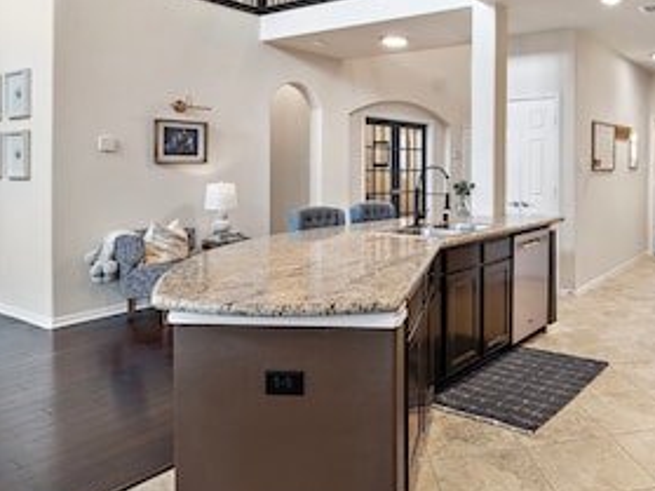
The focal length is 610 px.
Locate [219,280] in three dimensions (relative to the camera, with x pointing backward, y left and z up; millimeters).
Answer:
(-2373, 346, -105)

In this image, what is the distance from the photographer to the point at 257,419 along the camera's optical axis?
2.15m

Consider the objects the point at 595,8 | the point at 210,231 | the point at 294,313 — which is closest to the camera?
the point at 294,313

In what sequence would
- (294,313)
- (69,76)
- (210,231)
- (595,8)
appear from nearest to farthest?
(294,313)
(595,8)
(69,76)
(210,231)

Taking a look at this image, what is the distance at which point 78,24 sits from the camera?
540 cm

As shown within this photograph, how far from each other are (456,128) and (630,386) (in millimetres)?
5846

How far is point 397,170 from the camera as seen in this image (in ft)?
27.7

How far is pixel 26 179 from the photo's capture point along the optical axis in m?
5.71

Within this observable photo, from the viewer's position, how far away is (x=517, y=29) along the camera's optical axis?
5.39 meters

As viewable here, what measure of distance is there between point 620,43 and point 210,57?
4246 millimetres

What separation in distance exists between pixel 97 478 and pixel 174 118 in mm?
3763

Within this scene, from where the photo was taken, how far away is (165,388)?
403cm

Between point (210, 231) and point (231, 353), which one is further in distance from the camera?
point (210, 231)

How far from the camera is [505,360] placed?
3.97 meters

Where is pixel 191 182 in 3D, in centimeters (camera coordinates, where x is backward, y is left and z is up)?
(-628, 120, 65)

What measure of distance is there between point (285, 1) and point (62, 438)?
4.86 m

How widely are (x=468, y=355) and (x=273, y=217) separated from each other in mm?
4655

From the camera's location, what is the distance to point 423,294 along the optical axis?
8.90 ft

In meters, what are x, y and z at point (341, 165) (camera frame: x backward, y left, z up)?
(-7.34, -0.22, 0.97)

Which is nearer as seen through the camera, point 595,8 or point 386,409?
point 386,409

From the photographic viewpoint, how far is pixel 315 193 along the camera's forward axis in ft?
23.6

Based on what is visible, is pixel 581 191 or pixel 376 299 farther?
pixel 581 191

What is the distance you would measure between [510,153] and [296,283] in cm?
434
